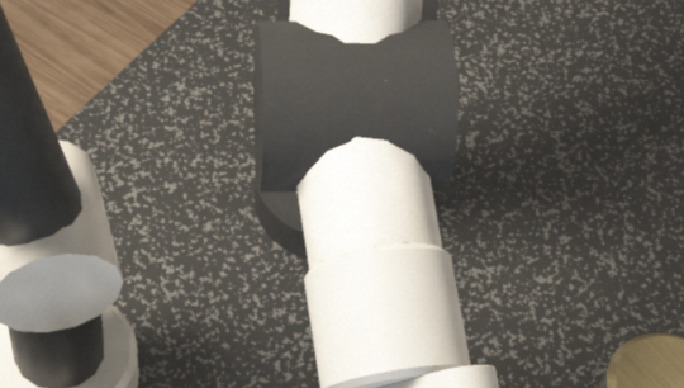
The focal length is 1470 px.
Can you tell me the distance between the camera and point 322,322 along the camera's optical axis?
60.0 cm

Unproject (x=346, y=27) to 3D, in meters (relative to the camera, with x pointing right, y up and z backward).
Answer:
(0.002, 0.069, -0.616)

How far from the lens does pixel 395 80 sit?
0.609 metres

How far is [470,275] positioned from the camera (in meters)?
0.945

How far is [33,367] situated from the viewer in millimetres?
814

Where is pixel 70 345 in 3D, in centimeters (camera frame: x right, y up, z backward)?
(-14.8, -8.3, -79.8)

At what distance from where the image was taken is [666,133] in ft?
3.382

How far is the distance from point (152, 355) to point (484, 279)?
217 mm

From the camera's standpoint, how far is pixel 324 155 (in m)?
0.611

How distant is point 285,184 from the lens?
62.5cm

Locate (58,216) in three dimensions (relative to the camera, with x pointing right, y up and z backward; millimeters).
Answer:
(-138, -11, -711)

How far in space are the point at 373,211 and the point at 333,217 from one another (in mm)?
17

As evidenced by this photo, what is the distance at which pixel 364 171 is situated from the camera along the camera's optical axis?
1.983 feet

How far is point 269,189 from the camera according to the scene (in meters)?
0.628
